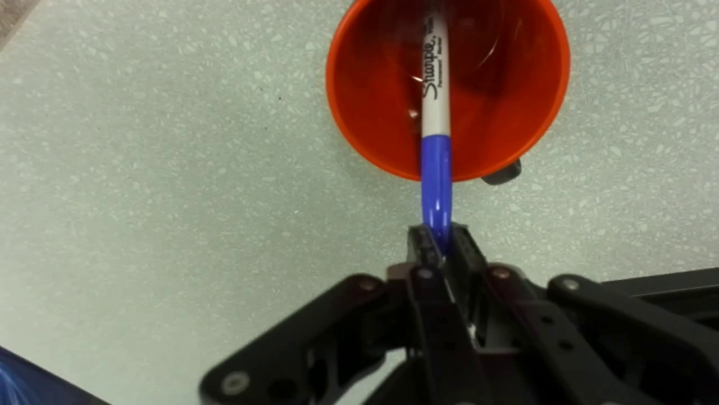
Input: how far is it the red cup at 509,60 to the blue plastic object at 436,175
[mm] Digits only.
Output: 79
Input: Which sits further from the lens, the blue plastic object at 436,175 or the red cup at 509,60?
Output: red cup
